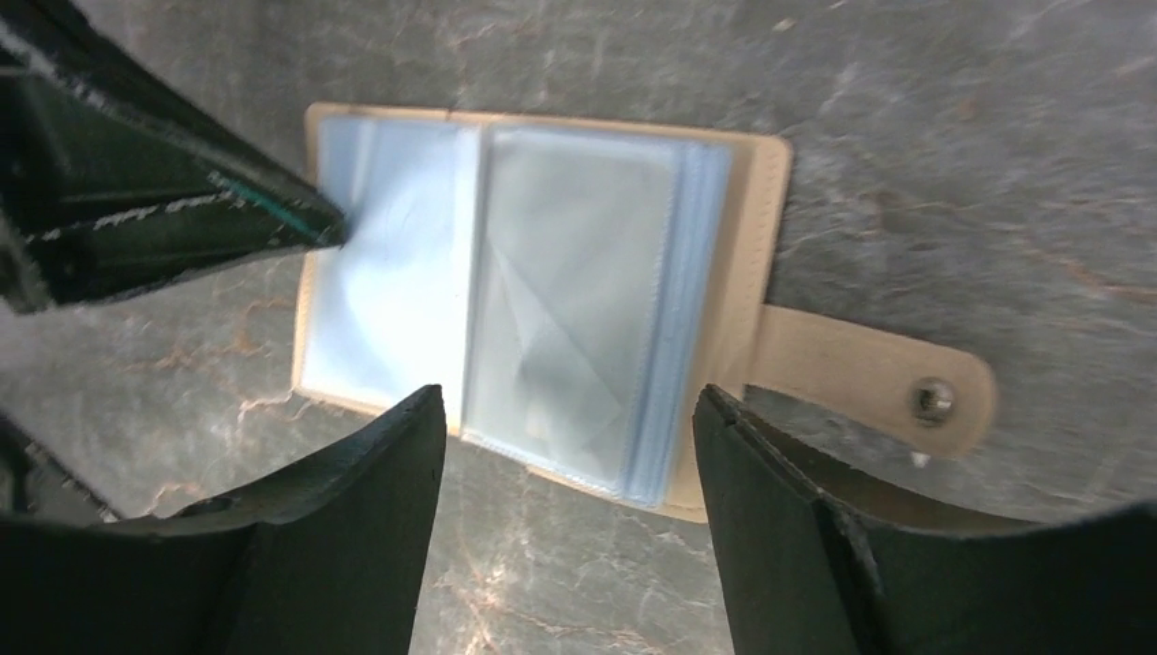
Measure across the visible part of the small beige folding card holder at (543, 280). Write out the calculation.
Actual size ≈ 19.6 cm
Opposite edges: (300, 293), (928, 343)
Size in the image = √((928 − 300)² + (343 − 293)²) = 630 px
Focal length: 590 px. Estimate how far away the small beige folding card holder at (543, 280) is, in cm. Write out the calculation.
Distance = focal length × actual size ÷ size in the image = 590 × 19.6 ÷ 630 = 18.4 cm
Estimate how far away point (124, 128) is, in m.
0.15
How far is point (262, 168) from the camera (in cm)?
17.2
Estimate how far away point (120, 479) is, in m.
0.30
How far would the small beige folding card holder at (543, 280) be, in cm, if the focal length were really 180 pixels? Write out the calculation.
Distance = focal length × actual size ÷ size in the image = 180 × 19.6 ÷ 630 = 5.6 cm
